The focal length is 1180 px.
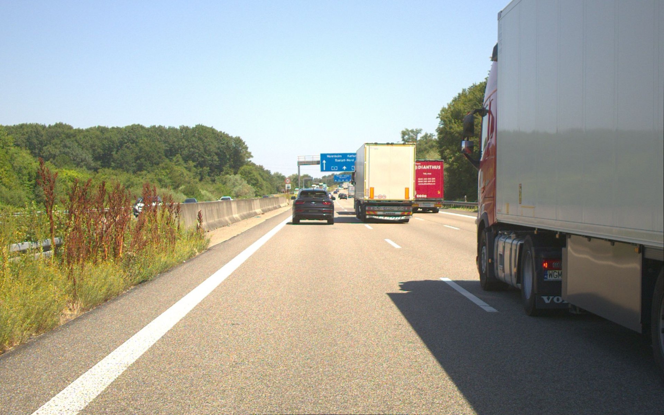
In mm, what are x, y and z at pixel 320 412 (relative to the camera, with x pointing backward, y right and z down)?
(-8117, -61, 1425)

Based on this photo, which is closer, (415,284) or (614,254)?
(614,254)

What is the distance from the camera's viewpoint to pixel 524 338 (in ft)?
40.1

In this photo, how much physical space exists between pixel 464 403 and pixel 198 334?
171 inches

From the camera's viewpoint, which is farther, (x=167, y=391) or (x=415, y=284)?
(x=415, y=284)

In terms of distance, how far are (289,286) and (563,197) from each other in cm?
690

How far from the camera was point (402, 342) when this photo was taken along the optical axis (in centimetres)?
1185

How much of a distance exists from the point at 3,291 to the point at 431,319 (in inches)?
196

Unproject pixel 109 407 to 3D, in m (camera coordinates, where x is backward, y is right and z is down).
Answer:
(-8.19, -1.52, 1.40)

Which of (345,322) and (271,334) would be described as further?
(345,322)

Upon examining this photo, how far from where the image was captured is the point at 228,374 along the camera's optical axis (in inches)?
383

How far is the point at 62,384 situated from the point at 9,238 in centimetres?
574

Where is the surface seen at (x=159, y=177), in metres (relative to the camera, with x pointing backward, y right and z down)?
(-29.27, -4.20, -0.64)

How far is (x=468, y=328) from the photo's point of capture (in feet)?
42.9

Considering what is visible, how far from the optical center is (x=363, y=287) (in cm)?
1861

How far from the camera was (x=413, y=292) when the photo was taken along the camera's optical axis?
58.2ft

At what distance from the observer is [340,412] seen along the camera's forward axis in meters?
8.18

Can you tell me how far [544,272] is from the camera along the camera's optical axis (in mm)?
14069

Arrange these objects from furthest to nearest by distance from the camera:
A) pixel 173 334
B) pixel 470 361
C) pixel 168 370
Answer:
1. pixel 173 334
2. pixel 470 361
3. pixel 168 370

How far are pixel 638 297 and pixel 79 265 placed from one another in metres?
8.66

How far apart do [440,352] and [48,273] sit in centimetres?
601

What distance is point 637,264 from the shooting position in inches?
396

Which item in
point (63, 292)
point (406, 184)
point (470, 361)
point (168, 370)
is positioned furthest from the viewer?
point (406, 184)
